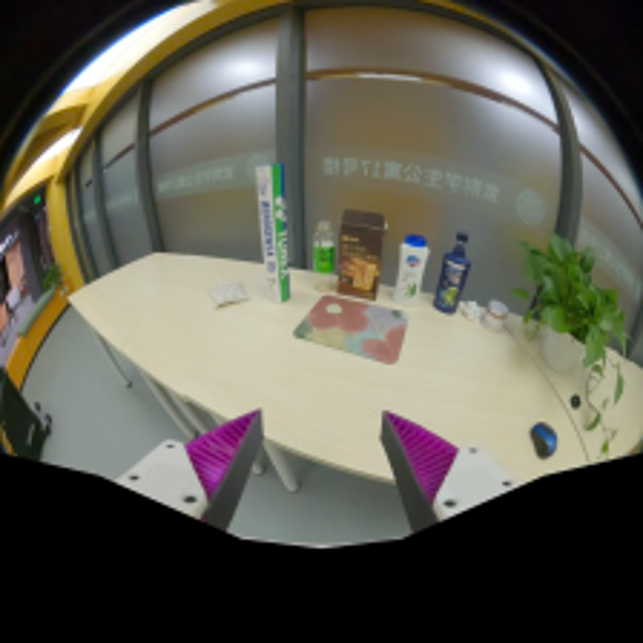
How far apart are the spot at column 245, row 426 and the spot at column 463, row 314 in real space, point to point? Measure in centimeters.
72.3 cm.
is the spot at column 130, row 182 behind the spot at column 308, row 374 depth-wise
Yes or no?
Yes.
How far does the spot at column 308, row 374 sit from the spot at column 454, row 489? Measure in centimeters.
45.0 cm.
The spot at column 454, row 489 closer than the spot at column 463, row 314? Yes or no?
Yes.
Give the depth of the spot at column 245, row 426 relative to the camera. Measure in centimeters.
13.0 cm.
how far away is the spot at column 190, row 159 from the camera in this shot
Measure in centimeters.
85.0 cm.
